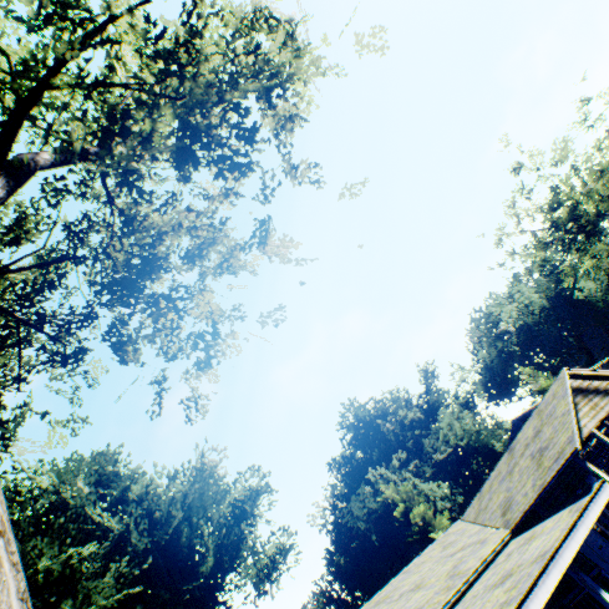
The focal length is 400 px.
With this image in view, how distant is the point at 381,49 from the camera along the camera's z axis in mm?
10398

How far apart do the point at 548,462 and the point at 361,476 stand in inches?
1675

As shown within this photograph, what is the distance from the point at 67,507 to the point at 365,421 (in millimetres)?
36158

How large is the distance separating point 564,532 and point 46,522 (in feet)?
113

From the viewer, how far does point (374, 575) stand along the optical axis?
43677mm

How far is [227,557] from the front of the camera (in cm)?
3893

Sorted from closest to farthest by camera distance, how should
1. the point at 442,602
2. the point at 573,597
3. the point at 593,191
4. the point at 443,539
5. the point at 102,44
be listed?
the point at 102,44, the point at 442,602, the point at 573,597, the point at 443,539, the point at 593,191

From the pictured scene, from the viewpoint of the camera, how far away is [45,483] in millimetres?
32973

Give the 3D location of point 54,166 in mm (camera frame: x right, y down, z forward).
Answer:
(-4325, -2390, 7024)

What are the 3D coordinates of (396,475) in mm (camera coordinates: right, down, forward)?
(10914, 20102, 46476)

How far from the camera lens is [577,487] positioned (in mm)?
19257

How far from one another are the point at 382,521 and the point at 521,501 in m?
35.1

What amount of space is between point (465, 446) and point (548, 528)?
3640 centimetres

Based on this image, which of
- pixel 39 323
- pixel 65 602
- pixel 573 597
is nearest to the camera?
pixel 39 323

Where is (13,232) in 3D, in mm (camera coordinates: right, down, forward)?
(-7368, -1822, 10282)

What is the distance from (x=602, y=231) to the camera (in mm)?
39169

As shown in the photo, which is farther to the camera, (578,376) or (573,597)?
(578,376)

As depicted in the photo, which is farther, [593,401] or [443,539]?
[443,539]

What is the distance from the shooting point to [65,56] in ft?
16.3

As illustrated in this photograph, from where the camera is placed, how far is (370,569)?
150ft

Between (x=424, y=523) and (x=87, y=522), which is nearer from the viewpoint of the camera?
(x=87, y=522)

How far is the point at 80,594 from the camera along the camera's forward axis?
29.1 m

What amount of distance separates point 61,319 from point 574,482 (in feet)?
76.8
